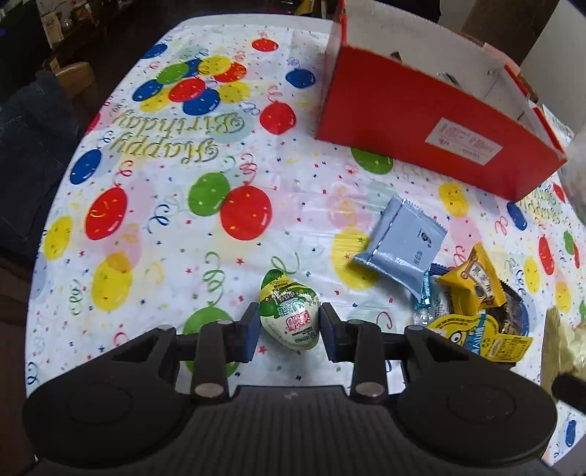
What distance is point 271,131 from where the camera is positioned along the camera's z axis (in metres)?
0.252

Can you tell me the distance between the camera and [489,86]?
11.87 inches

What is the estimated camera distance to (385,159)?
0.843ft

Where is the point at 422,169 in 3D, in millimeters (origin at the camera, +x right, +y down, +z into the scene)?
(140, -79, 259)

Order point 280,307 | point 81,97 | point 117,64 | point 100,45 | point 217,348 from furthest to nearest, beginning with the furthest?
point 100,45 → point 117,64 → point 81,97 → point 280,307 → point 217,348

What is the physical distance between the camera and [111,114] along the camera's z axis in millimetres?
248

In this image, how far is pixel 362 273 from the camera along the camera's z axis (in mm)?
205

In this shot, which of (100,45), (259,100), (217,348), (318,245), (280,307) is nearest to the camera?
(217,348)

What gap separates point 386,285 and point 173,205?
183 millimetres

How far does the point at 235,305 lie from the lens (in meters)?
0.185

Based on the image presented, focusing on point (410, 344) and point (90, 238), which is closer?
point (410, 344)

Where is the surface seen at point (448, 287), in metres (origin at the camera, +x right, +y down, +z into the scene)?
(0.129, 0.035, 0.194)

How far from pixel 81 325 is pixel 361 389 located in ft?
0.685

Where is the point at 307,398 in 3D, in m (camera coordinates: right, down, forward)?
(0.004, 0.036, 0.056)

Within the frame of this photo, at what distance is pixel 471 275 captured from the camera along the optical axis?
0.175 metres

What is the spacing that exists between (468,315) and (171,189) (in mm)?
258

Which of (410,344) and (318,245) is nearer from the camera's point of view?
(410,344)

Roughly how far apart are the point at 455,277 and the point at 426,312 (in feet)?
0.117

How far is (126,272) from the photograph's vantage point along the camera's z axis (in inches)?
7.20

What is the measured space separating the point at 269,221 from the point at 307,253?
0.039 m

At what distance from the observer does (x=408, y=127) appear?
0.705 feet

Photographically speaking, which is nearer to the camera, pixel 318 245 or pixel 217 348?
pixel 217 348

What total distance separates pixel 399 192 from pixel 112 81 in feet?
6.469
